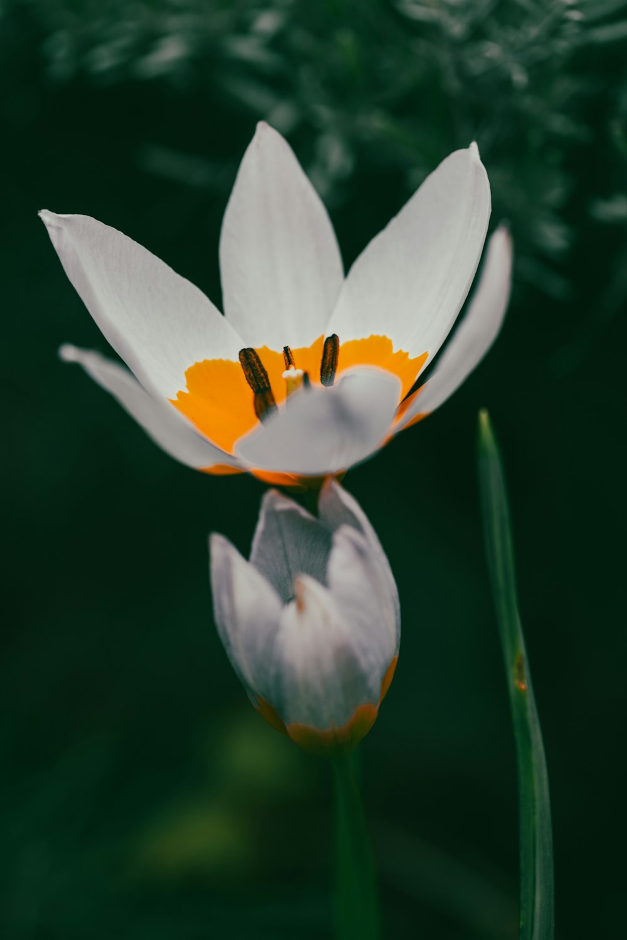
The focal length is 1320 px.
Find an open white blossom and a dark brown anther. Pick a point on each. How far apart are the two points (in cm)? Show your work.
Open white blossom: at (293, 319), depth ≈ 21.0 cm
Dark brown anther: at (258, 383), depth ≈ 20.1 cm
Gap across the image ≈ 1.2 cm
Depth gap = 21.0 - 20.1 = 0.9 cm
Straight-line distance = √(gap across the image² + depth gap²) = √(1.2² + 0.9²) = 1.5 cm
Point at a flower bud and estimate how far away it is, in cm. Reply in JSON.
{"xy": [310, 618], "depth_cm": 15.9}
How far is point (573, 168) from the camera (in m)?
0.248
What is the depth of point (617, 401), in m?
0.277
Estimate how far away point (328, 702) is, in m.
0.165
